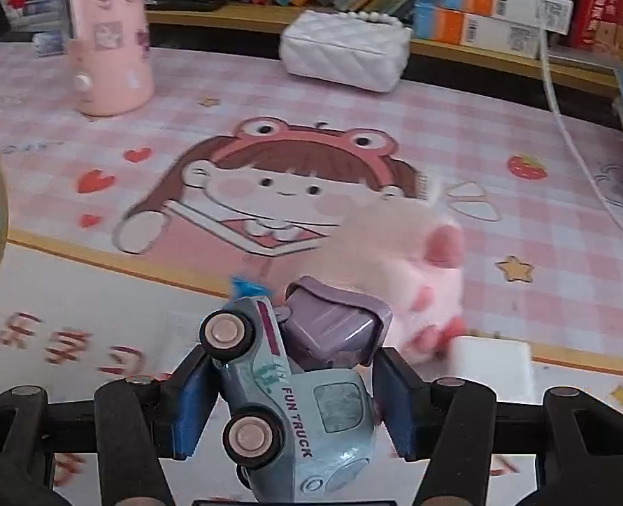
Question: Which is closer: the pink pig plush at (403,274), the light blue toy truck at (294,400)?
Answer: The light blue toy truck.

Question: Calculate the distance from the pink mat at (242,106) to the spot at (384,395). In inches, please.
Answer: 16.2 inches.

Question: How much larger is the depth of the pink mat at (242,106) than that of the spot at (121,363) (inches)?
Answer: 8.8 inches.

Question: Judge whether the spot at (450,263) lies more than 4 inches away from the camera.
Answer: Yep.

